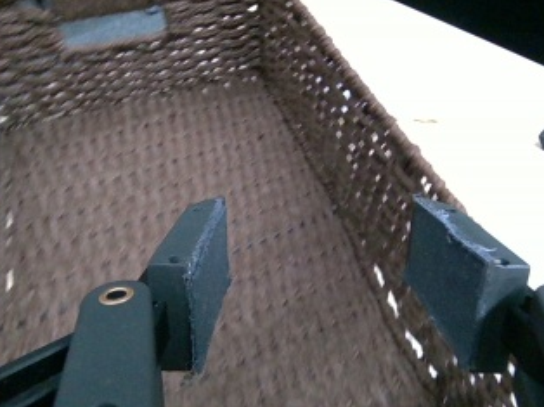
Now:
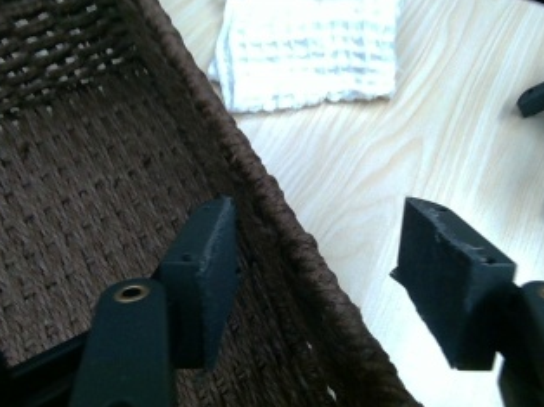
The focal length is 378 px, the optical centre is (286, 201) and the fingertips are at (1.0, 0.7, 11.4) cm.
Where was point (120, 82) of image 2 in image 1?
[240, 82]
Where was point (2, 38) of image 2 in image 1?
[183, 37]
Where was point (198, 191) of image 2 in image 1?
[295, 162]
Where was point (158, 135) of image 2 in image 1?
[268, 121]
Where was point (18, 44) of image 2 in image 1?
[190, 43]
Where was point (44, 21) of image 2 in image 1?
[211, 30]
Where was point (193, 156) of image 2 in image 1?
[294, 138]
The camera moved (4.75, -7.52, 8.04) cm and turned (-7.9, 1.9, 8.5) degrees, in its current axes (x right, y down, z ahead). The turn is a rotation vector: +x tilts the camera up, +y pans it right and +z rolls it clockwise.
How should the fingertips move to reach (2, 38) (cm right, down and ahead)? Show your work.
Match in image 1: (183, 37)
Lens distortion: small
Corrected for the turn = (183, 37) rotated by (7.9, -1.9, -8.5) degrees = (132, -11)
Parallax in x = 132 − 2 = 130 px
Pixels from centre = 132 − 286 = -154 px
Depth = (focal length × move right − pixels from centre × move ahead) / parallax = (378 × 4.75 − (-154) × 8.04) / 130 = (1795.5 − (-1238.16)) / 130 = 3033.66 / 130 = 23.3 cm
Right of the camera ≈ -17.7 cm
Down from the camera ≈ -10.2 cm
From the fingertips = (right, down, depth) − fingertips = (-17.7, -10.2, 23.3) − (1.0, 0.7, 11.4) = (-18.7, -10.9, 11.9) cm
Would closing now pinch that exact spot? no
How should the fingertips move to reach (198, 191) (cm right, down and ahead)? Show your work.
Match in image 1: (295, 162)
Lens distortion: small
Corrected for the turn = (295, 162) rotated by (7.9, -1.9, -8.5) degrees = (273, 108)
Parallax in y = 108 − 191 = -83 px
Pixels from centre = 108 − 201 = -93 px
Depth = (focal length × move down − pixels from centre × move ahead) / parallax = (378 × (-7.52) − (-93) × 8.04) / (-83) = (-2842.56 − (-747.72)) / (-83) = -2094.84 / (-83) = 25.2 cm
Right of the camera = (x − centre x) × depth / focal length = (198 − 286) × 25.2 / 378 = -5.9 cm
Down from the camera = (y − centre y) × depth / focal length = (191 − 201) × 25.2 / 378 = -0.7 cm
From the fingertips = (right, down, depth) − fingertips = (-5.9, -0.7, 25.2) − (1.0, 0.7, 11.4) = (-6.9, -1.4, 13.8) cm
Would closing now pinch that exact spot? no
